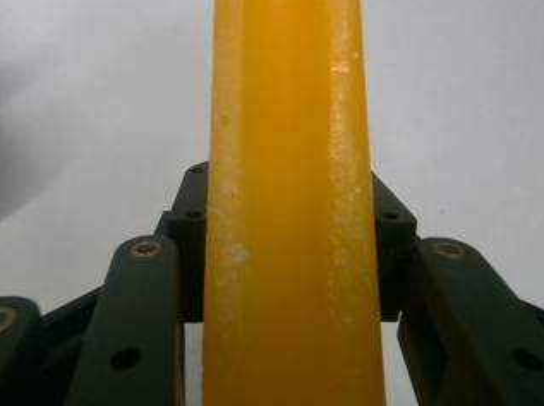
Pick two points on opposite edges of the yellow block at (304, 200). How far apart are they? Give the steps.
Physical span ≈ 3.3 cm
Edge pixels: (210, 200), (371, 200)
Span in pixels = 371 - 210 = 161 px
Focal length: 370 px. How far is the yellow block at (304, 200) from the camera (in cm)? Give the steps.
Depth = focal length · physical span / span in pixels = 370 · 3.3 / 161 = 7.6 cm
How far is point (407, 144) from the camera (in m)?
0.213
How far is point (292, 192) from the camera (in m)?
0.076
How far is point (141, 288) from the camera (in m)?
0.066
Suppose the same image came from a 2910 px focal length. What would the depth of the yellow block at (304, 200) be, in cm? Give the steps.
Depth = focal length · physical span / span in pixels = 2910 · 3.3 / 161 = 59.6 cm
